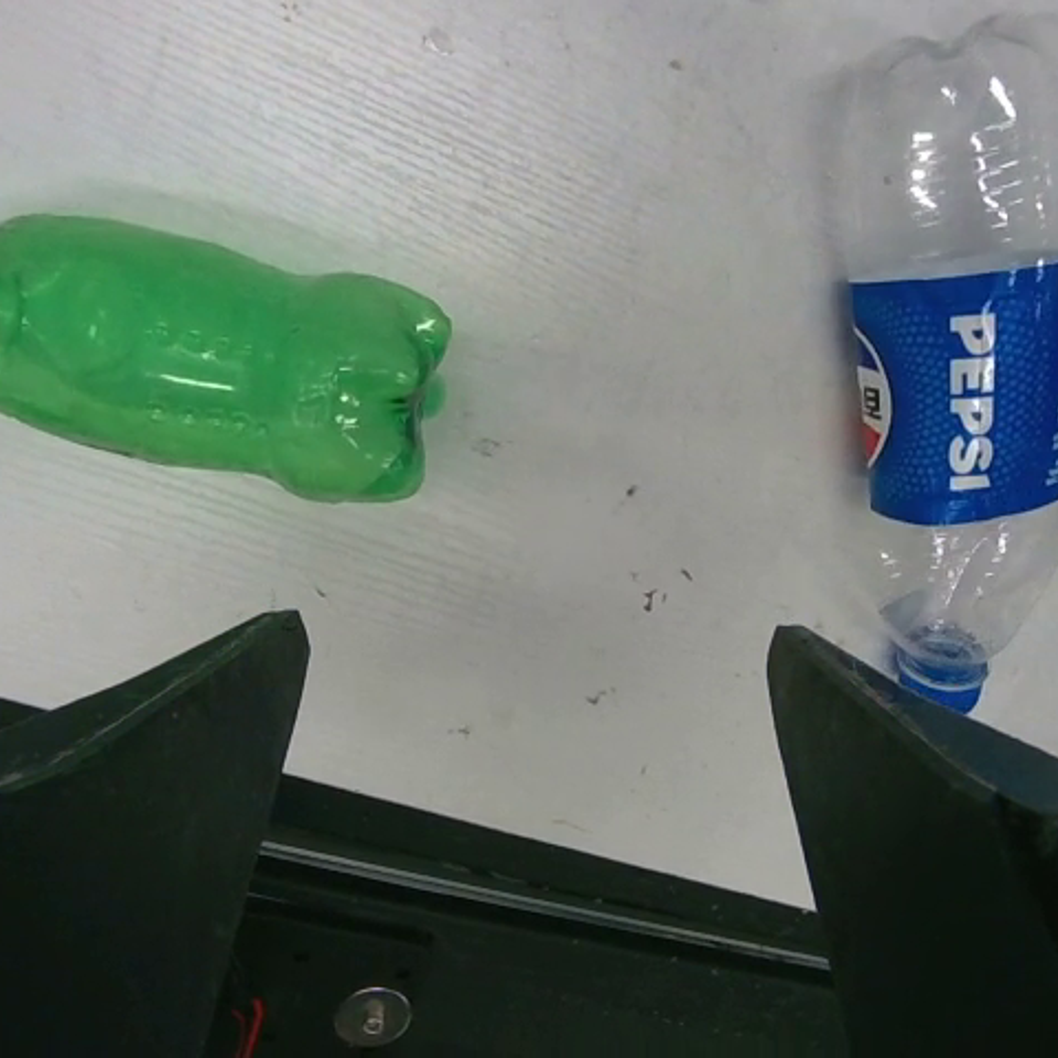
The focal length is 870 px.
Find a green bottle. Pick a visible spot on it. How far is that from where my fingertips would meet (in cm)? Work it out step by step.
Where the fingertips would meet: pixel (532, 639), depth ≈ 14.9 cm
Green bottle: pixel (195, 375), depth ≈ 20.4 cm
Ahead = object depth − fingertip depth = 20.4 − 14.9 = 5.5 cm
Right of the fingertips ≈ -8.2 cm
Down from the fingertips ≈ -5.6 cm
Straight-line distance = √(ahead² + right² + down²) = √(5.5² + (-8.2)² + (-5.6)²) = 11.4 cm
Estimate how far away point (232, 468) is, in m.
0.22
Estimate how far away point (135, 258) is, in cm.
20.5
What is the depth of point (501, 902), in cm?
35.1
